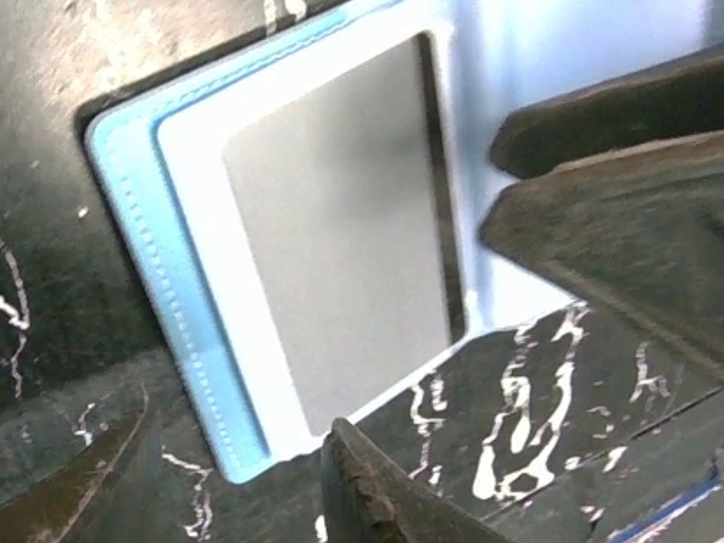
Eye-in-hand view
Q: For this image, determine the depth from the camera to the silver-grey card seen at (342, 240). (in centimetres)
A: The depth is 17.3 cm.
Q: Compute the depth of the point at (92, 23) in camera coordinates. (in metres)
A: 0.131 m, roughly.
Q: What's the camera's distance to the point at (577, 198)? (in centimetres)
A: Approximately 13.6 cm.
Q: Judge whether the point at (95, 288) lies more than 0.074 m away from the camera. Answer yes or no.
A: Yes.
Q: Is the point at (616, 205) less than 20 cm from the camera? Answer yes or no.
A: Yes.
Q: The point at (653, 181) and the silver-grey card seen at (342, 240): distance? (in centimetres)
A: Somewhere around 6.6 cm.
